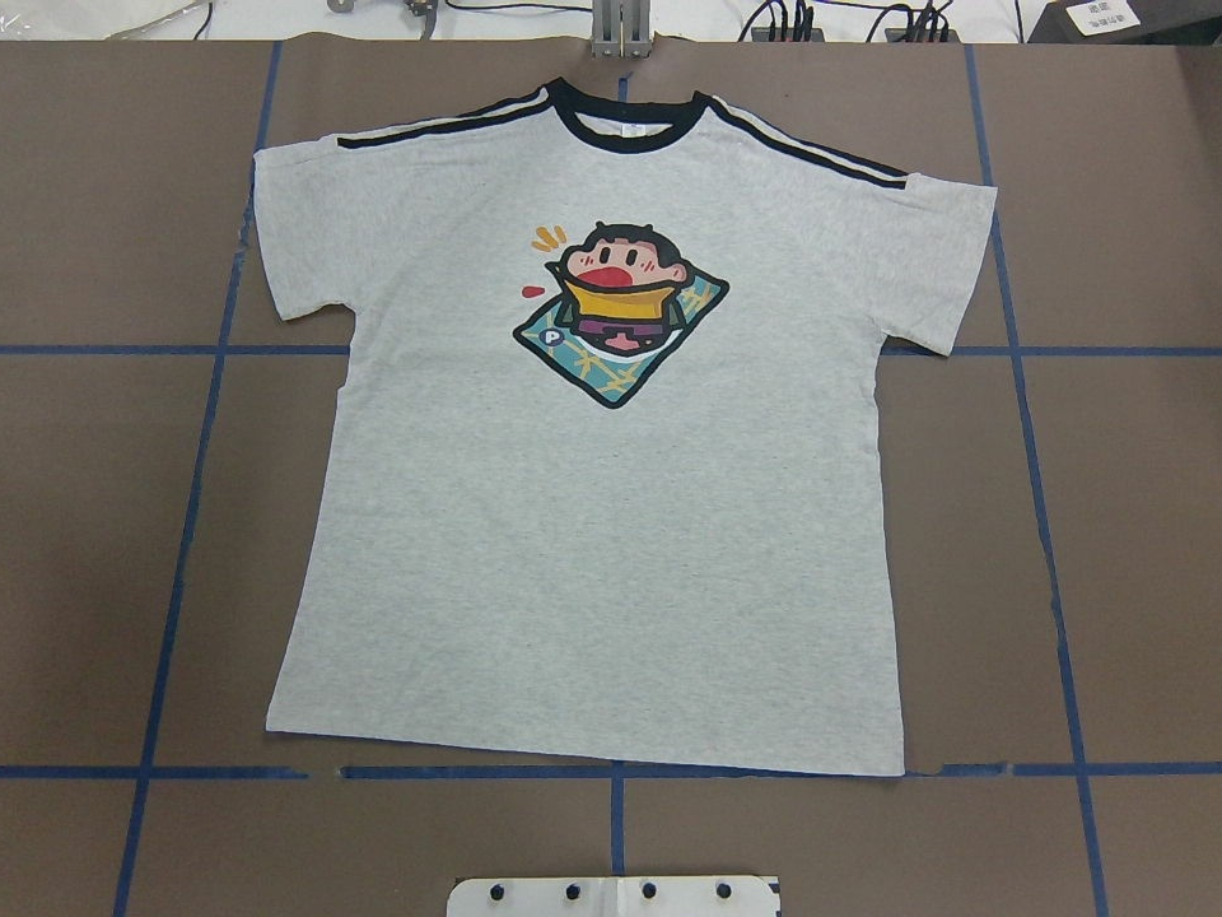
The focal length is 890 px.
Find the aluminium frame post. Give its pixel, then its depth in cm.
(620, 27), 98.7 cm
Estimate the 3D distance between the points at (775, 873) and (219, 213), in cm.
85.0
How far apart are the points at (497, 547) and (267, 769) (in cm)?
26.7
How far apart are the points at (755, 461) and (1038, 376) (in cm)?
30.4
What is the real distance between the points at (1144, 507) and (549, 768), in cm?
60.7
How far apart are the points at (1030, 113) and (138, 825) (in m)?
1.142
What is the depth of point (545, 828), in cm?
74.0
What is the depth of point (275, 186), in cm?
95.4
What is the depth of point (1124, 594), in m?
0.818
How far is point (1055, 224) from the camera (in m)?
0.957
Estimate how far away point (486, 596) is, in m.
0.804
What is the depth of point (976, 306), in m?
0.925
